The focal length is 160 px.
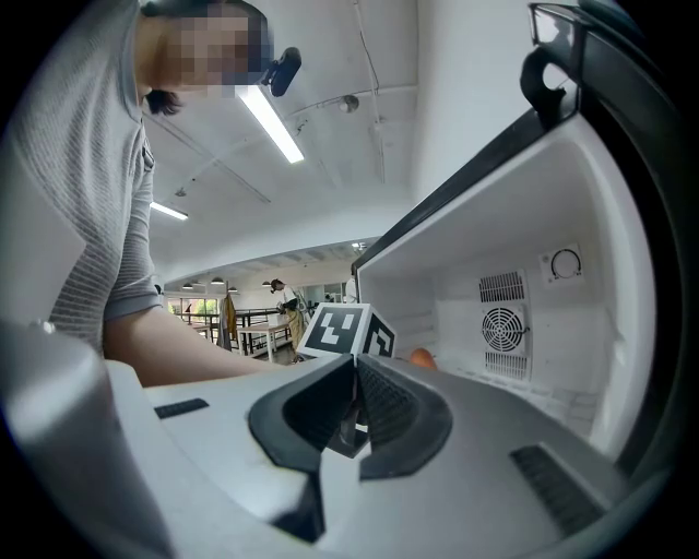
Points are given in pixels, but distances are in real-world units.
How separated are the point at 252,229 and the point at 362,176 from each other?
2.367 meters

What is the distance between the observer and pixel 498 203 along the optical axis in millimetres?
97

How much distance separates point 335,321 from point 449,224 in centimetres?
14.5

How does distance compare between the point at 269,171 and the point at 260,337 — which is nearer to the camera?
the point at 269,171

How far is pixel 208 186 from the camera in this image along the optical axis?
7.157 feet

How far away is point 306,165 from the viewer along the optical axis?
2.291m

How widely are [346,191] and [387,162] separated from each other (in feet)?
2.890

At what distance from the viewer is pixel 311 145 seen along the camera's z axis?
6.288 ft

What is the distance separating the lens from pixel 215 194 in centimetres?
246.5

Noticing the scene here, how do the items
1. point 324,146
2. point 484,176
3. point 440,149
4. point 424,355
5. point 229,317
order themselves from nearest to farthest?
point 484,176 < point 424,355 < point 440,149 < point 324,146 < point 229,317

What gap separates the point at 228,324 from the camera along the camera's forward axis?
2.622m

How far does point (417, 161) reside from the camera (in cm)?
195.8

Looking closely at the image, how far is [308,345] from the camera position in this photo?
15.1cm

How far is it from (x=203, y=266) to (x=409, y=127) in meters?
4.795

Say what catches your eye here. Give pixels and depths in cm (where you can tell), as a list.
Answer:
- fan grille (505,326)
- door (655,219)
- orange food (419,358): 28.9 cm

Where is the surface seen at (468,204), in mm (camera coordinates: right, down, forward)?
(91, -57, 108)

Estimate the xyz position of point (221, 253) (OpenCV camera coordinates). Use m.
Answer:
(-2.882, -0.505, 3.062)

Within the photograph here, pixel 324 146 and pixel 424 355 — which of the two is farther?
pixel 324 146
